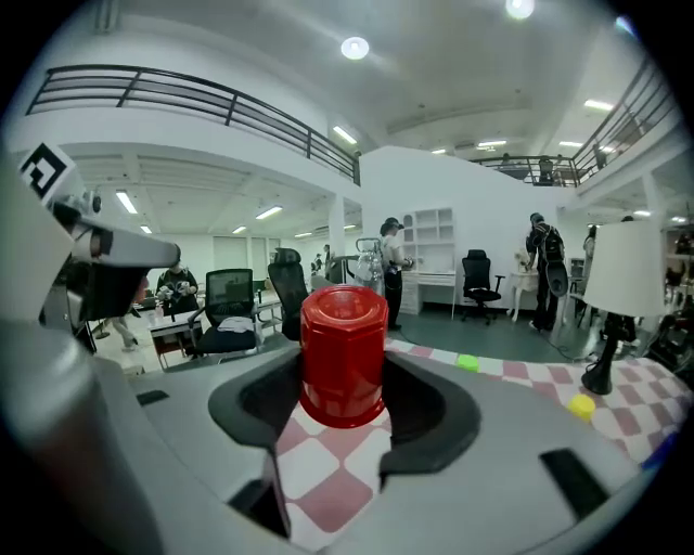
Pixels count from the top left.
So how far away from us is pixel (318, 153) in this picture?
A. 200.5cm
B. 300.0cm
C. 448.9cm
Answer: B. 300.0cm
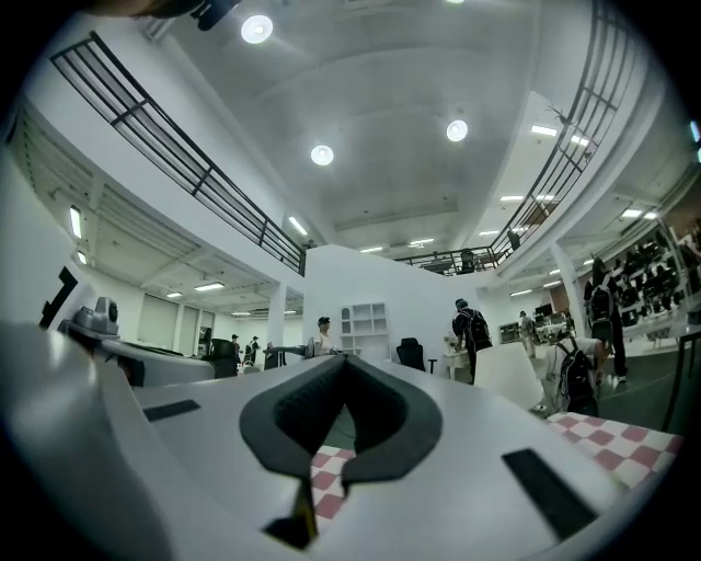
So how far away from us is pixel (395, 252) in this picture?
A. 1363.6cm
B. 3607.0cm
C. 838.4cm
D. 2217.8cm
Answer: C. 838.4cm
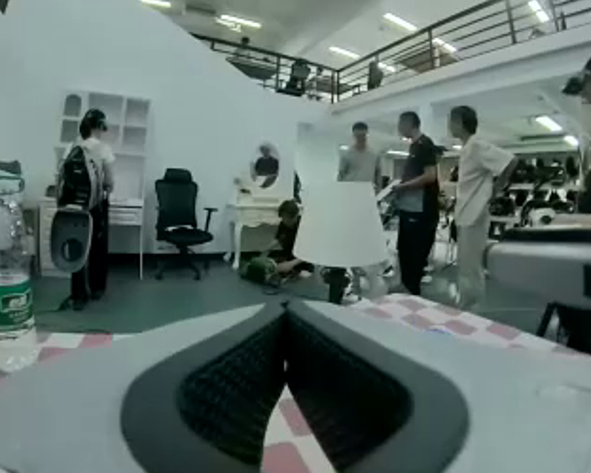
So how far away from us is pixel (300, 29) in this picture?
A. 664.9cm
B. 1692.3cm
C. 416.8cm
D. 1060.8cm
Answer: A. 664.9cm
